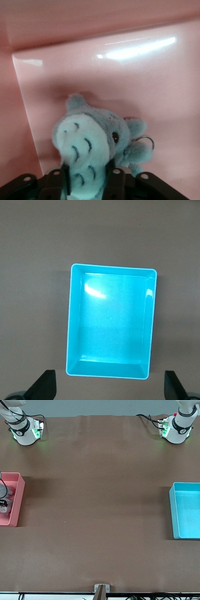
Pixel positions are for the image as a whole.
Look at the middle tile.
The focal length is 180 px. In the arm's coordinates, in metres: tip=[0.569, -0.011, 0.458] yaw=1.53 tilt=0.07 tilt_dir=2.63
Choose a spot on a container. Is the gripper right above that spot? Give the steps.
Container: pixel (73, 324)
Where the gripper would land: (114, 326)
Error right in the picture: about -0.125 m
Error up in the picture: about 0.016 m
Picture right, in the arm's axes = (cos(yaw), sin(yaw)) = (cos(1.53), sin(1.53)) = (0.041, 0.999)
Picture up, in the arm's axes = (-sin(yaw), cos(yaw)) = (-0.999, 0.041)
Move = error right * picture right + error up * picture up = -0.125 * (0.041, 0.999) + 0.016 * (-0.999, 0.041) = (-0.021, -0.124) m
New position = tip + move = (0.569, -0.011) + (-0.021, -0.124) = (0.548, -0.135) m
Length of the move = sqrt((-0.021)^2 + (-0.124)^2) = 0.126 m
Lined up (within 0.02 m)? 0.126 >= 0.02, so no
